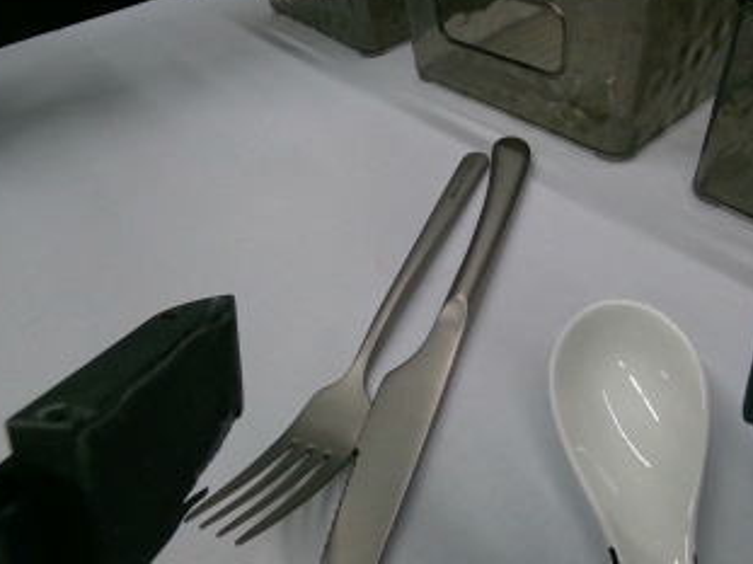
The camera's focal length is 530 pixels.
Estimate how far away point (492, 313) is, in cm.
18.6
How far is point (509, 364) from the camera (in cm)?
17.0
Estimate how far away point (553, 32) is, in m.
0.336
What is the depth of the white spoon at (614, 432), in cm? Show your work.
True size ~ 3.8 cm
Edges: (558, 432), (708, 432)
Size in pixels = 708 - 558 = 150 px
Distance from the camera = focal length * true size / size in pixels = 530 * 3.8 / 150 = 13.4 cm
